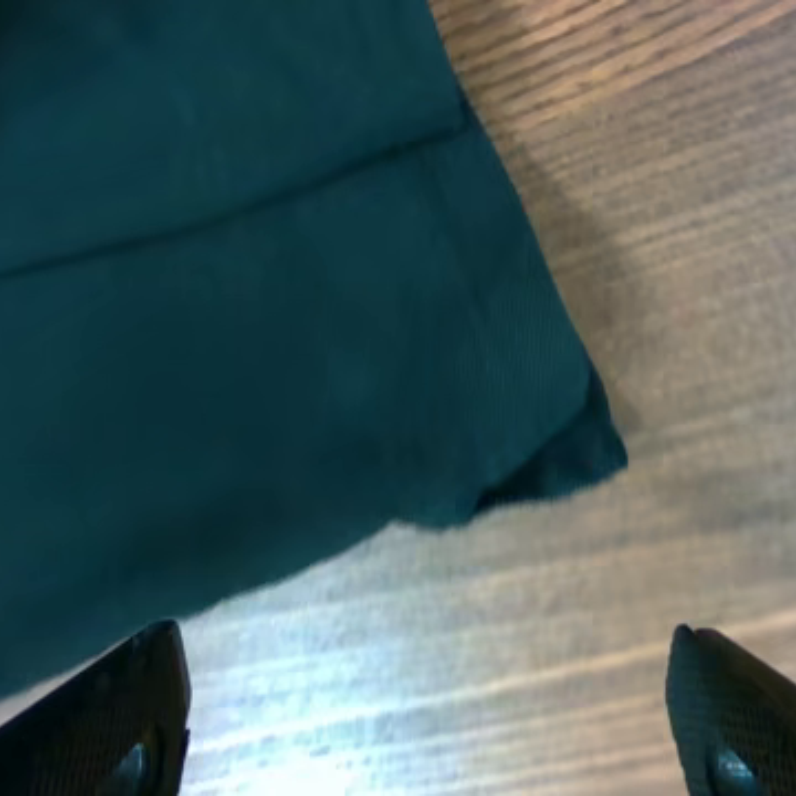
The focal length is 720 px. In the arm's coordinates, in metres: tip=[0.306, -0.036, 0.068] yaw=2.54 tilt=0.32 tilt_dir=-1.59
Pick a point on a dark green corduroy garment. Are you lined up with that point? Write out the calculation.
Dark green corduroy garment: at (158, 332)
Spot straight below the gripper: (504, 495)
Offset right in the picture: about -0.089 m
Offset up in the picture: about 0.036 m
Picture right, in the arm's axes = (cos(yaw), sin(yaw)) = (cos(2.54), sin(2.54)) = (-0.824, 0.566)
Picture up, in the arm's axes = (-sin(yaw), cos(yaw)) = (-0.566, -0.824)
Move = offset right * picture right + offset up * picture up = -0.089 * (-0.824, 0.566) + 0.036 * (-0.566, -0.824) = (0.053, -0.080) m
Target = tip + move = (0.306, -0.036) + (0.053, -0.080) = (0.359, -0.116) m
Length of the move = sqrt(0.053^2 + (-0.080)^2) = 0.096 m
Lined up (within 0.02 m)? 0.096 >= 0.02, so no
